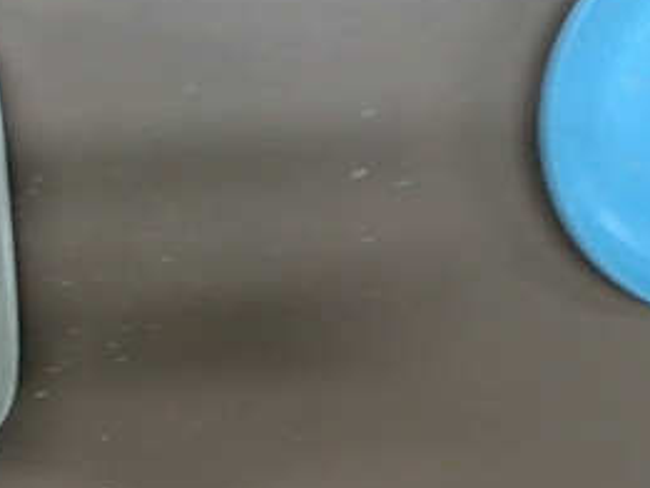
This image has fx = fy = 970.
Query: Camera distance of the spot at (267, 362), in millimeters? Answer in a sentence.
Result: From where the picture was taken, the spot at (267, 362) is about 497 mm away.
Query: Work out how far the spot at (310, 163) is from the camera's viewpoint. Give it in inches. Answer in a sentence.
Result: The spot at (310, 163) appears at a camera distance of 18.6 in.
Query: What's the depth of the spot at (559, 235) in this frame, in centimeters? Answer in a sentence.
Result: The spot at (559, 235) lies at roughly 49.1 cm from the camera.
